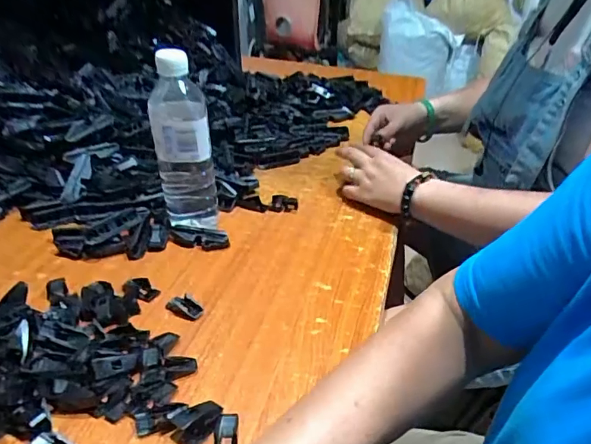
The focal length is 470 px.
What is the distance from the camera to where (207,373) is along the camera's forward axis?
433mm

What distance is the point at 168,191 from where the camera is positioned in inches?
24.48

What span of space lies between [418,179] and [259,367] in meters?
0.34

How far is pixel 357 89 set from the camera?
3.558ft

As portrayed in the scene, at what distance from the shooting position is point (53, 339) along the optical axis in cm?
45.2

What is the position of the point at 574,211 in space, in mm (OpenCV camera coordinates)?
(158, -6, 253)

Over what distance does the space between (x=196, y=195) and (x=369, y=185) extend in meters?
0.24

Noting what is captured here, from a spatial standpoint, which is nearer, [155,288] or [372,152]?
[155,288]

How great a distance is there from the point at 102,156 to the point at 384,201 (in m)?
0.41

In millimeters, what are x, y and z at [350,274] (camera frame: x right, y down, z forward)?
(69, 65, 565)

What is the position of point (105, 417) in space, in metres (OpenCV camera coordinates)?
(-0.159, 0.166, 0.400)

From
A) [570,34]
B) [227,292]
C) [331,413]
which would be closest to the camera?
[331,413]

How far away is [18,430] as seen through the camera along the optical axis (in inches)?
15.14

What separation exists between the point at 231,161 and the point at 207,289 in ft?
0.89

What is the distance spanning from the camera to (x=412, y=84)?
138.6 centimetres

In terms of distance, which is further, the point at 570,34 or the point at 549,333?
the point at 570,34

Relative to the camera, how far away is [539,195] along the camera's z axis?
1.800ft

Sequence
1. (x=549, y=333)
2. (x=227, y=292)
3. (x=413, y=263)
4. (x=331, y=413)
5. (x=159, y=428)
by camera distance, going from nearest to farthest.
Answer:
(x=549, y=333)
(x=331, y=413)
(x=159, y=428)
(x=227, y=292)
(x=413, y=263)

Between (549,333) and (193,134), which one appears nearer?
(549,333)

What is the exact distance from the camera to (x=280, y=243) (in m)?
0.62

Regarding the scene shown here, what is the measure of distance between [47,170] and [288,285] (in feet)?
1.27

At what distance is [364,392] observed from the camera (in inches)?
12.11

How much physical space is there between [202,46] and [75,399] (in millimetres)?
869
